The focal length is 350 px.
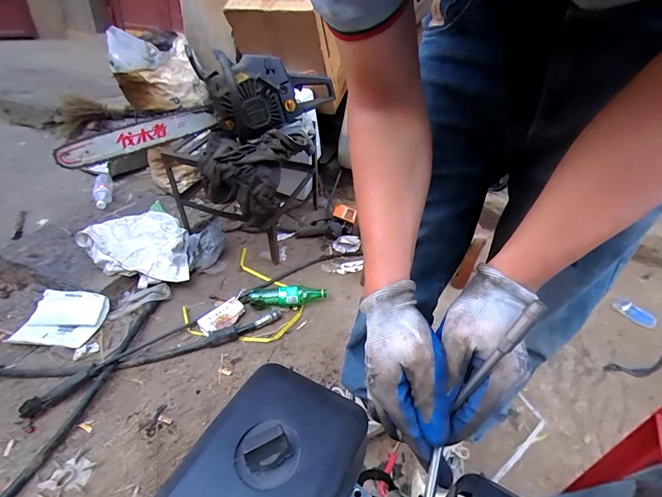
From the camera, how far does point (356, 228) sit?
1.292 metres

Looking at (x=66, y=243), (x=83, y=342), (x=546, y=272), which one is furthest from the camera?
(x=66, y=243)

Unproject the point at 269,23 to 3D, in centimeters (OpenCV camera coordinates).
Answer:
(-18.8, -69.4, 107.5)

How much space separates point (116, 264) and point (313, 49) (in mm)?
922

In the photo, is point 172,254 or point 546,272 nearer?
point 546,272

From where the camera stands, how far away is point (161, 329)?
102.1 cm

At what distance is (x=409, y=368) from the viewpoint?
28.5 cm

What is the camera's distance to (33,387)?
89.7 cm

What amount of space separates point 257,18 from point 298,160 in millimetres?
447

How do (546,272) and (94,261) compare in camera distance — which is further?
(94,261)

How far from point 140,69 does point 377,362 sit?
4.338 feet

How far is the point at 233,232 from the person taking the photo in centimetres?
129.0

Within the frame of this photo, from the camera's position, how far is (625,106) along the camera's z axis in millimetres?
288

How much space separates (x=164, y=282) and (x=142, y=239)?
0.160 metres

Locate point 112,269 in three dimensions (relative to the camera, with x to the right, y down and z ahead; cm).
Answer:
(-70.0, 6.7, 112.0)

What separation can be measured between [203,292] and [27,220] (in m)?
0.946

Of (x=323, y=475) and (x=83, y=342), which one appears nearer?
(x=323, y=475)

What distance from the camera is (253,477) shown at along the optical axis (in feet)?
0.688

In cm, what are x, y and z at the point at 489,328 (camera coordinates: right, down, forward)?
(13.5, 6.8, 29.8)

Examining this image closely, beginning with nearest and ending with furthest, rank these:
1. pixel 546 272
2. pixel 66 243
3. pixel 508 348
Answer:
1. pixel 508 348
2. pixel 546 272
3. pixel 66 243

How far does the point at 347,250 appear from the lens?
4.049ft

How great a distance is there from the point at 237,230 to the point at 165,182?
1.323 ft

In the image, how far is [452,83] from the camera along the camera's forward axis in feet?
1.530
